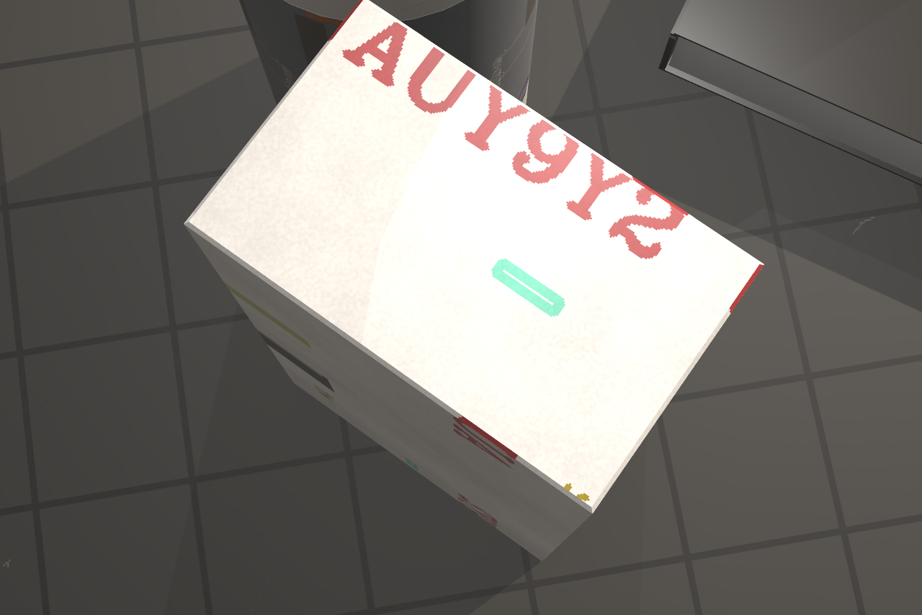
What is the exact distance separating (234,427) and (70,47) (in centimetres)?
13.6

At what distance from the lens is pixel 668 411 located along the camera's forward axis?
43.3cm

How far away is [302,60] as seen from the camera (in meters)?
0.332

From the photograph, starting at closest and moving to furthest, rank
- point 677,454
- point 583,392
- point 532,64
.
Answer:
point 583,392
point 677,454
point 532,64

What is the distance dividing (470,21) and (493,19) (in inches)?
0.40

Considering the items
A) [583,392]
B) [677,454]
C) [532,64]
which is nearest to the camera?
[583,392]

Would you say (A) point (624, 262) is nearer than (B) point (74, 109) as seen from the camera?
Yes

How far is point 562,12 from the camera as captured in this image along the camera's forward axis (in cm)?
46.2

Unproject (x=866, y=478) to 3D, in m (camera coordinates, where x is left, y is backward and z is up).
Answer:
(-0.121, -0.428, -0.051)

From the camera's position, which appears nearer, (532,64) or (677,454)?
(677,454)

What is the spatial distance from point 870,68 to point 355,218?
0.222 metres

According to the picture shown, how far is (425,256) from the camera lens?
0.263 meters

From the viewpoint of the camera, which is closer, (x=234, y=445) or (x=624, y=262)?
(x=624, y=262)

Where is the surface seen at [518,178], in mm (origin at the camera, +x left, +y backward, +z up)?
(-11, -266, 24)

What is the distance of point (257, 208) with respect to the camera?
0.869ft

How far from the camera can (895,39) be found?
1.404 feet

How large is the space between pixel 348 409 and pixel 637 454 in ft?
0.308

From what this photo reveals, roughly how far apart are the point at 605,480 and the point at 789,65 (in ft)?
0.701

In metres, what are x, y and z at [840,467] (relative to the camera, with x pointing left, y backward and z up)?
(-0.114, -0.429, -0.048)

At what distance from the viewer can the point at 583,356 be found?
258 millimetres

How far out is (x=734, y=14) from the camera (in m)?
0.430

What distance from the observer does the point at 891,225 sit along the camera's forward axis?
17.53 inches
